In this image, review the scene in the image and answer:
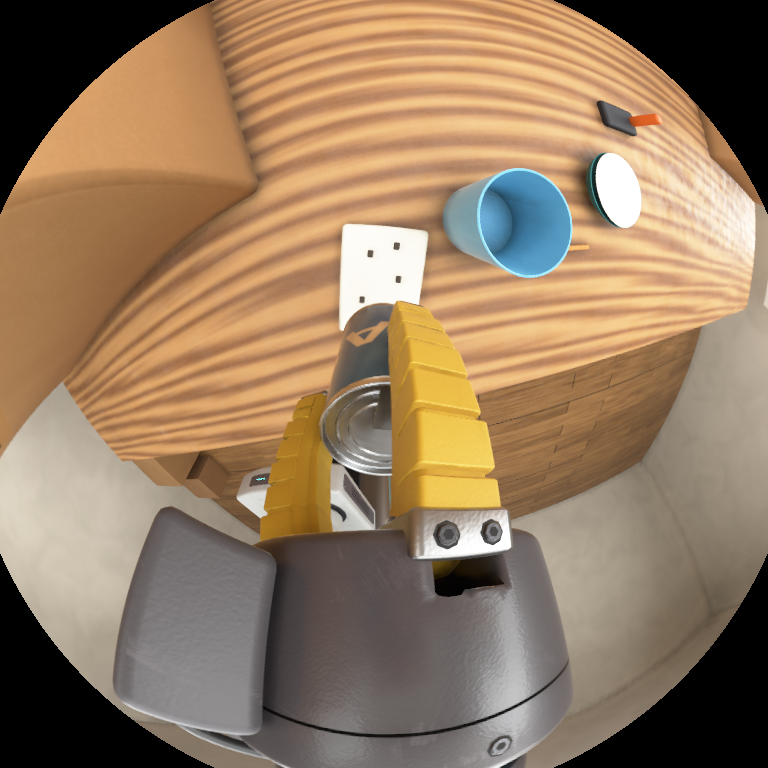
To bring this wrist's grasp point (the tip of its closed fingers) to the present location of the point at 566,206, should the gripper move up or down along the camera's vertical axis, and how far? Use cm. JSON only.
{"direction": "up", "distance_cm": 19.9}

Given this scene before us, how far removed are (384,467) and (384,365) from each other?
5.9 cm

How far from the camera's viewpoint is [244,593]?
0.024 m

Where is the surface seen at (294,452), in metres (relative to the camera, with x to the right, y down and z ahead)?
(-0.041, 0.031, 0.107)

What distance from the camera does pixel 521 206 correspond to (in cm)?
26.3

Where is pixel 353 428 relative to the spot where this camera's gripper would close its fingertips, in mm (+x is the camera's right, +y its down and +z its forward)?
(-14, 17, -28)

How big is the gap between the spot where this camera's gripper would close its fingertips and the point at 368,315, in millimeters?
51

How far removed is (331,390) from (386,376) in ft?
0.093

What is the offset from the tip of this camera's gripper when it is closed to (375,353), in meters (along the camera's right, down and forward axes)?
(-0.004, -0.017, -0.028)

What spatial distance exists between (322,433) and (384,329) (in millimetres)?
64

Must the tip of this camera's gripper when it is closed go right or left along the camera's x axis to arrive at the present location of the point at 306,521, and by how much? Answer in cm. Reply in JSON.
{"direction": "left", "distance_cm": 2.8}

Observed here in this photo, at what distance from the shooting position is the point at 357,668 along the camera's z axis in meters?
0.018

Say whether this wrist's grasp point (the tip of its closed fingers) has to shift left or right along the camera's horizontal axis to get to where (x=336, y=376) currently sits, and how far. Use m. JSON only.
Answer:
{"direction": "left", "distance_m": 0.023}

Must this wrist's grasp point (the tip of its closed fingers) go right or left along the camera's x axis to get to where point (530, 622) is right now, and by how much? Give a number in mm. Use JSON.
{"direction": "right", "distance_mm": 24}

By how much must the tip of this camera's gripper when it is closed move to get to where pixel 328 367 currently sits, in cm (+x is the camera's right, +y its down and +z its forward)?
(-10.7, -3.5, 33.4)

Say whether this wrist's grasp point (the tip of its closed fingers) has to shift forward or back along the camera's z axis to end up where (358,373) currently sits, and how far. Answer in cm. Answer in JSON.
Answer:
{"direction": "back", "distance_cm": 3.8}

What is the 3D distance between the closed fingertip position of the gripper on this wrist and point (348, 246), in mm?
291

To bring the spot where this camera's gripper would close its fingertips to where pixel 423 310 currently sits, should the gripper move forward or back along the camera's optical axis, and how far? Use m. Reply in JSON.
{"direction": "back", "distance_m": 0.034}

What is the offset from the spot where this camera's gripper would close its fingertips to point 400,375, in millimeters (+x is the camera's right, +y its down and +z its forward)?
(4, -6, -71)

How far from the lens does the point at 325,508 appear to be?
0.090 meters
